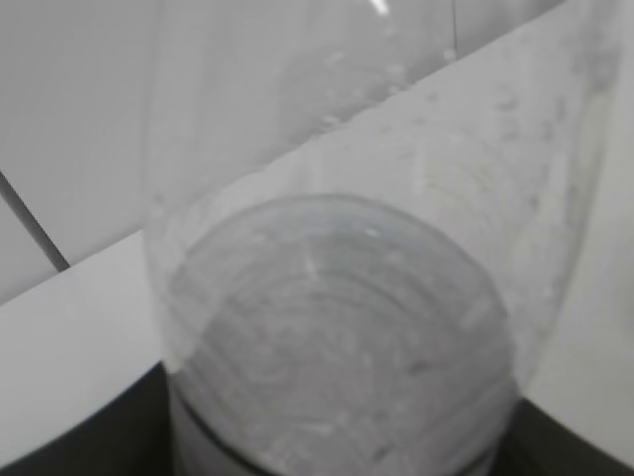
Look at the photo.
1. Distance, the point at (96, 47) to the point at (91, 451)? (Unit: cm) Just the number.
29.1
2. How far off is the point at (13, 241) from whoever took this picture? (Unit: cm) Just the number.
32.3
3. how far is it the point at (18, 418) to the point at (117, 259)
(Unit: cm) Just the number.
11.8
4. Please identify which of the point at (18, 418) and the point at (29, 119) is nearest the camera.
point at (18, 418)
